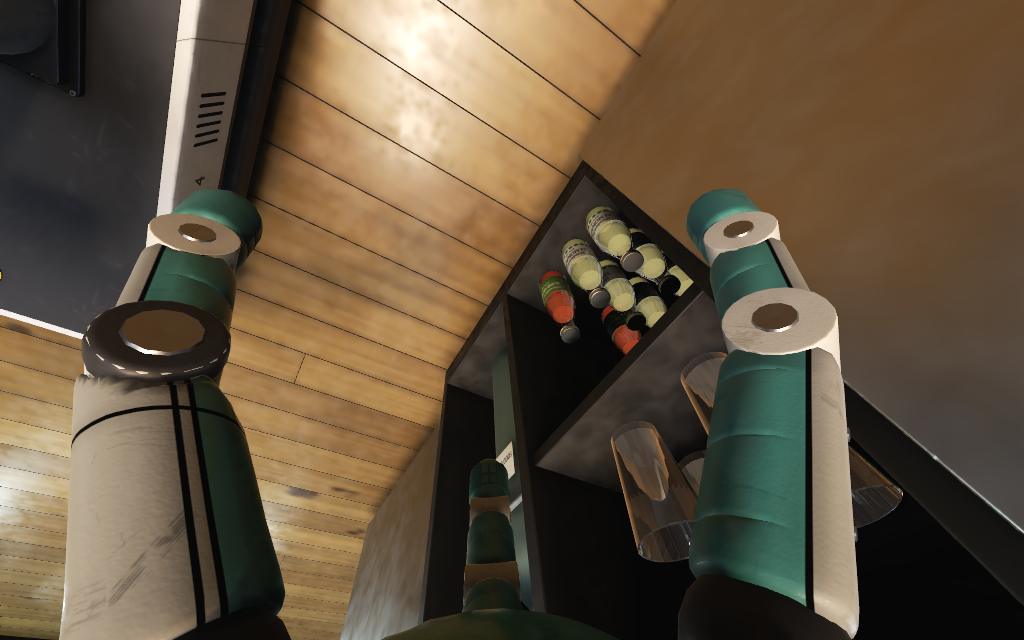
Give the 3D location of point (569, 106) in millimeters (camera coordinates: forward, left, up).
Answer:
(655, -100, 371)

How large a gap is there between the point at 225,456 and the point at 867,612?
856mm

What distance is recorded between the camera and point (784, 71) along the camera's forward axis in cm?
28.7

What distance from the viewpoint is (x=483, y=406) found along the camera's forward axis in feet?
2.982

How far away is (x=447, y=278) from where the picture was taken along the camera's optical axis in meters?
0.819

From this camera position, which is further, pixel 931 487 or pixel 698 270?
pixel 698 270

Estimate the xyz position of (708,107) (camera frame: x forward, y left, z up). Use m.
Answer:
(0.356, -0.185, 0.200)

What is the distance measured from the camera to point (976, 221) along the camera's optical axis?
155 mm

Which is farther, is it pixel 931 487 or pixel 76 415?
pixel 931 487

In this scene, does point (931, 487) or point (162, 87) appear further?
point (162, 87)

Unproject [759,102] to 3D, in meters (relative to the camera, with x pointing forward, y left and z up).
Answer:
(0.297, -0.195, 0.171)

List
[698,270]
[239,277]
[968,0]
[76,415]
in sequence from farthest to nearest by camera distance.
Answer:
[239,277] → [698,270] → [968,0] → [76,415]

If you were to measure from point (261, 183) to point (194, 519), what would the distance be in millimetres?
812

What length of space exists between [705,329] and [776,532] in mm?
338

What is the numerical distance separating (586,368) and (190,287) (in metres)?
0.679

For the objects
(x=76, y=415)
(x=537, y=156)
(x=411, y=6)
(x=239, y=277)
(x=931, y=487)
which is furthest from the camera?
(x=239, y=277)

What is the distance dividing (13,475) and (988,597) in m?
2.074

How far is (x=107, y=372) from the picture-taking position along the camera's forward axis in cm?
5.5

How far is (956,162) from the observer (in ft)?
0.553

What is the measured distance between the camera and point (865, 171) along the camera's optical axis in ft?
0.664

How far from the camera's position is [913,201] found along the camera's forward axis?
0.581 ft

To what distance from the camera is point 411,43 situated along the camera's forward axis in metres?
0.591

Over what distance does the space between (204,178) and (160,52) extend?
0.514 feet
